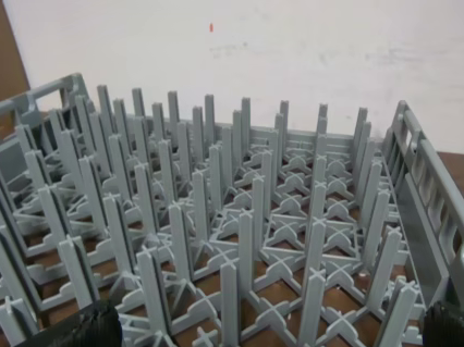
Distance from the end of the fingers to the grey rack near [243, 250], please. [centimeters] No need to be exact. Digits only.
18
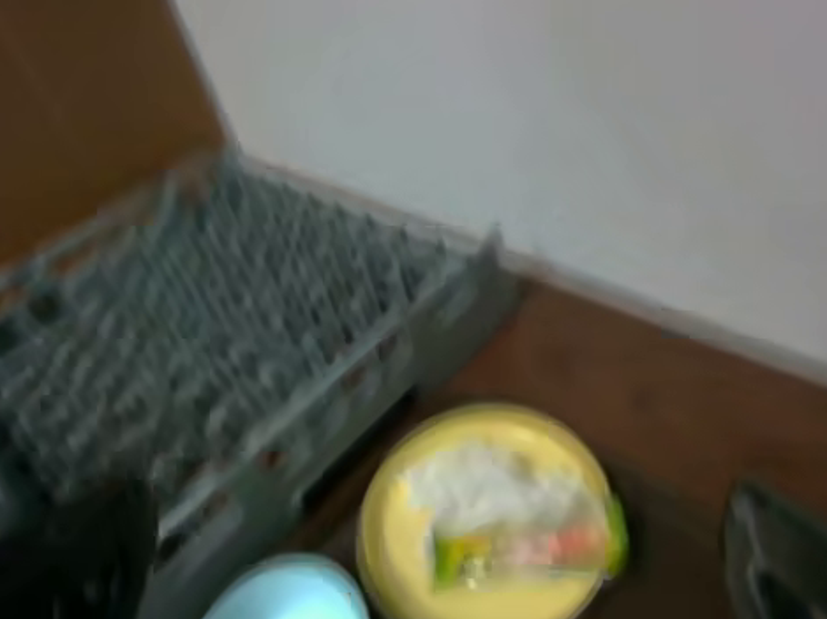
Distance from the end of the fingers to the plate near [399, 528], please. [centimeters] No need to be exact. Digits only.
38
